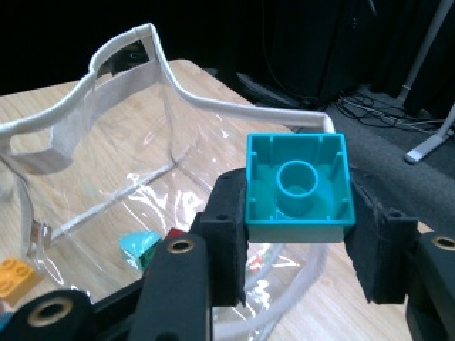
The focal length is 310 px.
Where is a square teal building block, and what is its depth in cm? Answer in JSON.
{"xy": [302, 222], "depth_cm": 8.8}
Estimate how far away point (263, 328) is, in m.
0.298
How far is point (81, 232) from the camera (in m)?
0.344
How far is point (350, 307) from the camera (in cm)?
32.8
